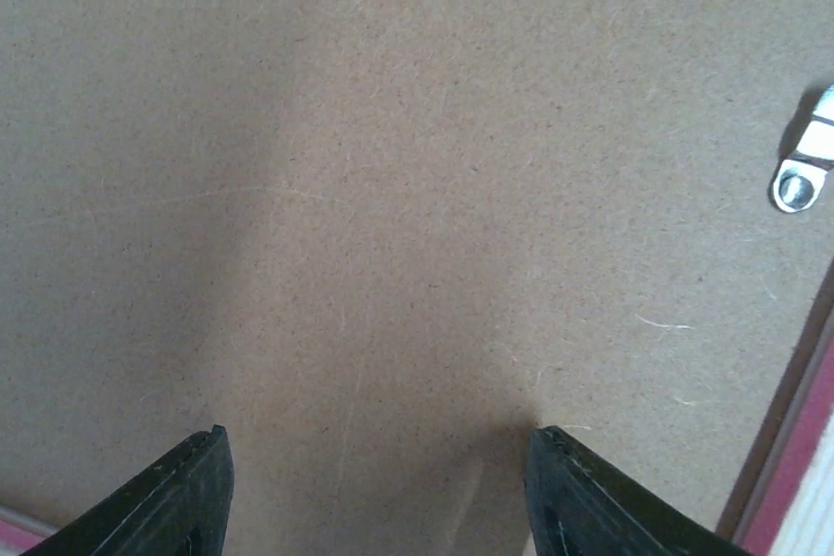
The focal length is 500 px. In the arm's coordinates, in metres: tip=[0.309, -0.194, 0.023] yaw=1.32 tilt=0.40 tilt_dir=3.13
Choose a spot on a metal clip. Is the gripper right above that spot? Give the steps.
Metal clip: at (826, 141)
Going straight down, the gripper lands at: (379, 447)
Offset right in the picture ≈ 0.079 m
Offset up in the picture ≈ 0.057 m
Picture right, in the arm's axes = (cos(yaw), sin(yaw)) = (cos(1.32), sin(1.32)) = (0.248, 0.969)
Picture up, in the arm's axes = (-sin(yaw), cos(yaw)) = (-0.969, 0.248)
Move = offset right × picture right + offset up × picture up = 0.079 × (0.248, 0.969) + 0.057 × (-0.969, 0.248) = (-0.036, 0.091) m
New position = tip + move = (0.309, -0.194) + (-0.036, 0.091) = (0.273, -0.103) m
Distance to move = √((-0.036)² + 0.091²) = 0.098 m
Lined up (within 0.02 m)? 0.098 ≥ 0.02, so no
